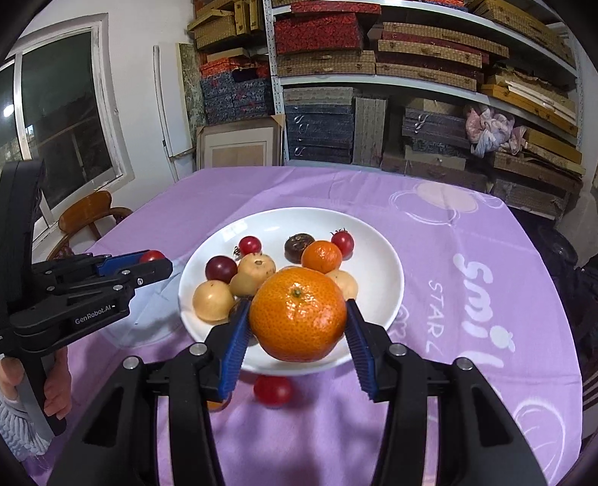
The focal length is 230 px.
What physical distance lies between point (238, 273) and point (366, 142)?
3.906 ft

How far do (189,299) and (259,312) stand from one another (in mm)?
166

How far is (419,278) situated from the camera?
274 mm

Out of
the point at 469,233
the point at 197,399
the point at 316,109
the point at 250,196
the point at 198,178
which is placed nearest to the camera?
the point at 197,399

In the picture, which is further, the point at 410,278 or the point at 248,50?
the point at 248,50

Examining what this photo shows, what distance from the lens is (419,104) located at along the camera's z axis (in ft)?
3.06

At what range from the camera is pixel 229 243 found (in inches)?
12.91

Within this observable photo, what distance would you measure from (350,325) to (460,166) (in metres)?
1.29

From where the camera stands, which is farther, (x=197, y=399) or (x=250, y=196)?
(x=250, y=196)

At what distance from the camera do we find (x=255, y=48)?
1306mm

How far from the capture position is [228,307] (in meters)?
0.23

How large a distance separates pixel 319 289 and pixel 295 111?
1.33 metres

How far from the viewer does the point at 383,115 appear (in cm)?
105.2

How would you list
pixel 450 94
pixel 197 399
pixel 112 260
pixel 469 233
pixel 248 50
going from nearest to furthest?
1. pixel 197 399
2. pixel 112 260
3. pixel 469 233
4. pixel 450 94
5. pixel 248 50

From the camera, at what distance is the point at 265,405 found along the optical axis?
16.9 centimetres

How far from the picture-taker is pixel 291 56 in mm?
959

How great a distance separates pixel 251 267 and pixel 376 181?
39.9 cm

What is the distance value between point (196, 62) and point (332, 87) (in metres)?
1.02

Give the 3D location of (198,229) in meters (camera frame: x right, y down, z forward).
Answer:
(-0.190, -0.025, 0.411)

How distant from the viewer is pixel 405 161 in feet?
3.62

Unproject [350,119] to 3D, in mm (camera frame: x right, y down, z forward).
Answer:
(282, -676, 1123)

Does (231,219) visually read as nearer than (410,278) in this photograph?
No

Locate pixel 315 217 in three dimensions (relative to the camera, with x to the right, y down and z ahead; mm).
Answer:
(25, -38, 352)
